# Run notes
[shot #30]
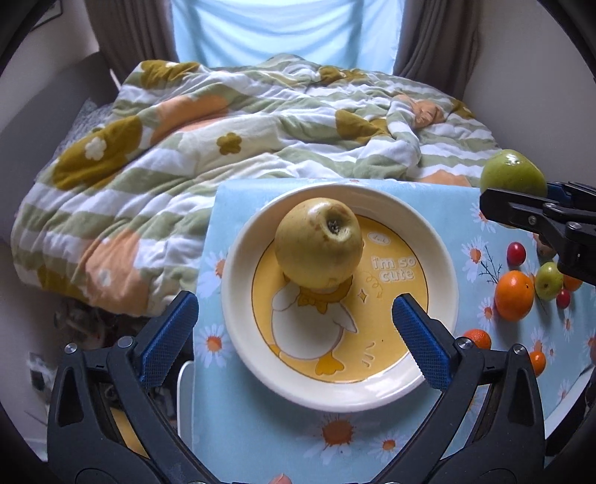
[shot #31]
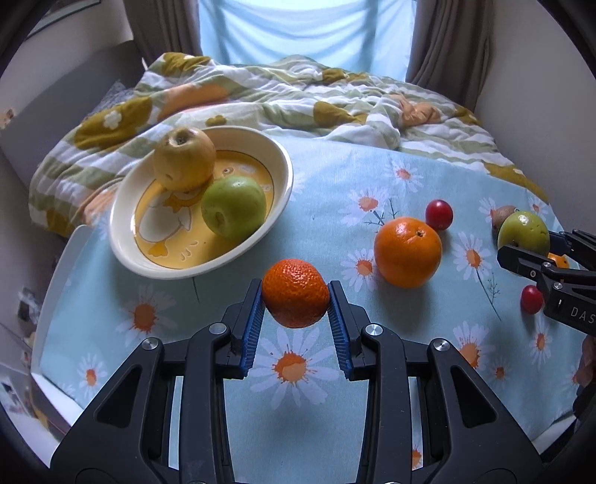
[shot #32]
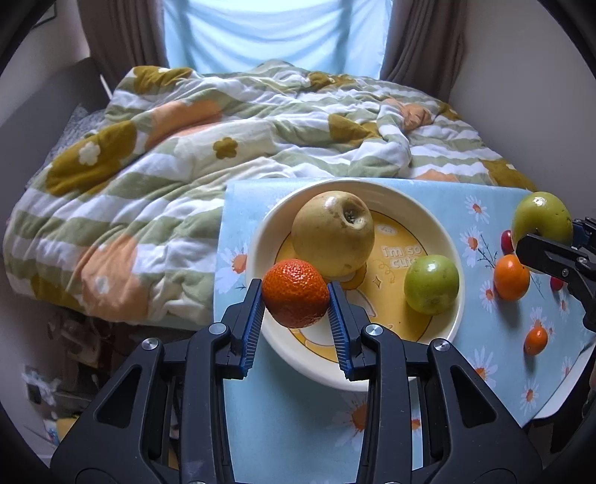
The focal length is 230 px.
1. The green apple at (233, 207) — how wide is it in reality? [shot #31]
I'd put it at 52mm.
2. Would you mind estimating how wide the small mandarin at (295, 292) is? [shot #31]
Probably around 30mm.
